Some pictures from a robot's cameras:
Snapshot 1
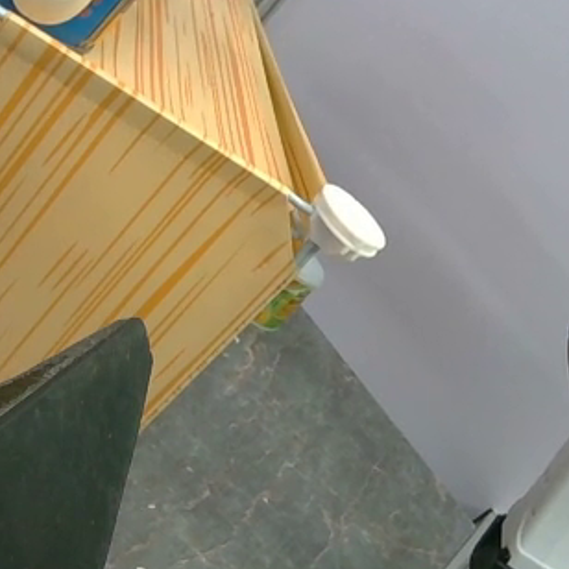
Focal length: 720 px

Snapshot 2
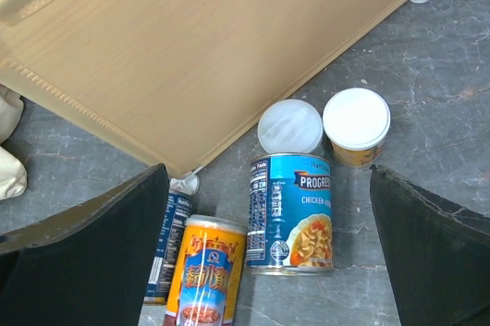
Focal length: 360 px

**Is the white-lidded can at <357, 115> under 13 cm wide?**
yes

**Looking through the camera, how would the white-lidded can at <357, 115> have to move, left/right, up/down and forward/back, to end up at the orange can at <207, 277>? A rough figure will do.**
left by 15 cm; down by 15 cm; back by 2 cm

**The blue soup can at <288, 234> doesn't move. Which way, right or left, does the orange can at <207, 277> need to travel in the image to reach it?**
right

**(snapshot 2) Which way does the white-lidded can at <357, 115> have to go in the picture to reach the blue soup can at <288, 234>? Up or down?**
down

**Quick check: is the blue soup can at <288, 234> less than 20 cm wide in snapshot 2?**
yes

